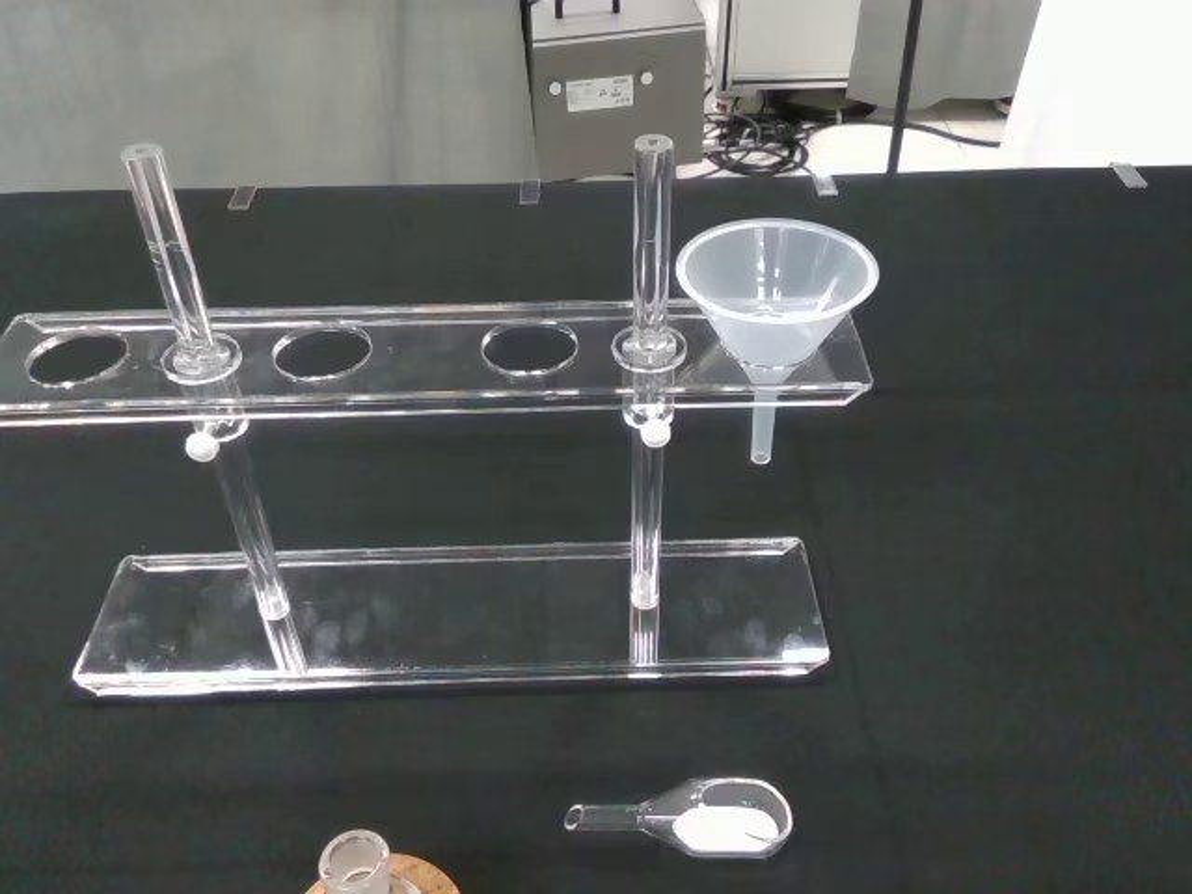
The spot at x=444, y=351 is 18.2 cm above the tabletop.
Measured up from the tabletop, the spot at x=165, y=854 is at 0.0 cm.
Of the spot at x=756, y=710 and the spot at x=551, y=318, the spot at x=551, y=318 is higher.
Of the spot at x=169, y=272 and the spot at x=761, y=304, the spot at x=169, y=272 is higher.
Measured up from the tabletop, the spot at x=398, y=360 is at 18.3 cm.
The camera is 49.0 cm above the tabletop.
